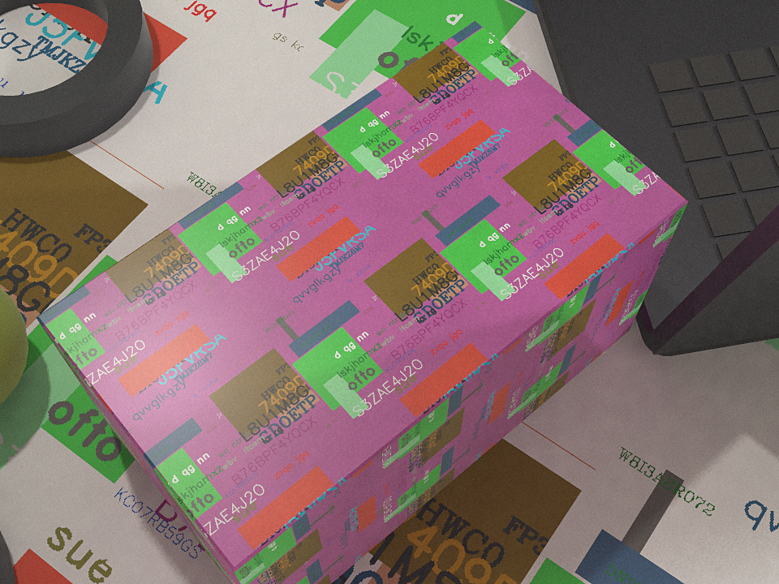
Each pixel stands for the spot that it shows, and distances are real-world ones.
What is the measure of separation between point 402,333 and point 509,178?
66 millimetres

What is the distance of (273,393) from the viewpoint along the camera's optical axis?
30.5 centimetres

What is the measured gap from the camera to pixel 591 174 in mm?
341

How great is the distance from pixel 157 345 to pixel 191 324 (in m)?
0.012

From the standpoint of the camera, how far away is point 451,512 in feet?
1.270

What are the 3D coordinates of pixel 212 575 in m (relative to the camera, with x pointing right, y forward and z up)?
(-0.064, 0.377, -0.102)

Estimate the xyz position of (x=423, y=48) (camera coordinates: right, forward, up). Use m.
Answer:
(0.016, 0.492, 0.115)

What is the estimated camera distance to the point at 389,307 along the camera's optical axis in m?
0.319

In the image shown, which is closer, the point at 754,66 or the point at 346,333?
the point at 346,333

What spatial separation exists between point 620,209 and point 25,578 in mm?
247

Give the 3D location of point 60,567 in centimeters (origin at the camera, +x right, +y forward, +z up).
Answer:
(-11.9, 37.8, -10.0)

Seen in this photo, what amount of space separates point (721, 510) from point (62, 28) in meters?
0.365

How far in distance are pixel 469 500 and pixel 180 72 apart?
24.1 cm

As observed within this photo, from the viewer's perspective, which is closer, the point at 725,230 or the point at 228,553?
the point at 228,553

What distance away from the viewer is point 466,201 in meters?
0.336

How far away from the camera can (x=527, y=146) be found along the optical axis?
13.65 inches

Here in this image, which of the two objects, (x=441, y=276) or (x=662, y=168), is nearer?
(x=441, y=276)

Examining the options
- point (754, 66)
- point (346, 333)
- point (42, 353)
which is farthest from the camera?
point (754, 66)

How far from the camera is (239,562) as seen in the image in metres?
0.282

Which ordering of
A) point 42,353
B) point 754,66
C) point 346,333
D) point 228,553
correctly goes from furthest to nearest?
point 754,66, point 42,353, point 346,333, point 228,553

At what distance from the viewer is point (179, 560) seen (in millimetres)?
379

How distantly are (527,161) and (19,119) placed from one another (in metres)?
0.228

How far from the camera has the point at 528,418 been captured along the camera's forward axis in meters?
0.404
